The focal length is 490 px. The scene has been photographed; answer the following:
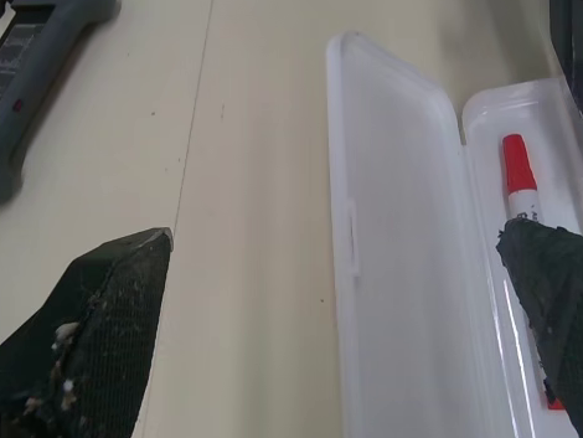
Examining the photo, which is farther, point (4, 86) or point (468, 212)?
point (4, 86)

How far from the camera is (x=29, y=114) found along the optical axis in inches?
15.76

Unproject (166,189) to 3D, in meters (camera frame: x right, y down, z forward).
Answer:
(-0.084, -0.020, 0.334)

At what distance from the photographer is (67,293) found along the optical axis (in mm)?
71

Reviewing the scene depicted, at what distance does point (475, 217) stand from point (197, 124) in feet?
0.651

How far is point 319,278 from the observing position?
27.1 cm

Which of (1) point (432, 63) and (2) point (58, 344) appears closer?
(2) point (58, 344)

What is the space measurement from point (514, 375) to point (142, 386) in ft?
0.622

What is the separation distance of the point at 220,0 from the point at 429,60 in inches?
7.32

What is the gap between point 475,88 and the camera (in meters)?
0.276

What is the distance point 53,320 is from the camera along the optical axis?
0.066 m

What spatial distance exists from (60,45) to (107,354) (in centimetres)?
41.2

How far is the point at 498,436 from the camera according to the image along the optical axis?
210 mm

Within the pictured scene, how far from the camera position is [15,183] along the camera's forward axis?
1.292 ft

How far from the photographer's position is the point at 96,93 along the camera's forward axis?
0.398 metres

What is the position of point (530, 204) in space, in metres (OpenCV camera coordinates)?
(0.114, -0.007, 0.232)

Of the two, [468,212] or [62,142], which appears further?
[62,142]

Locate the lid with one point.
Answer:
(398,272)

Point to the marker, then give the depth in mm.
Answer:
(517,179), 239 mm
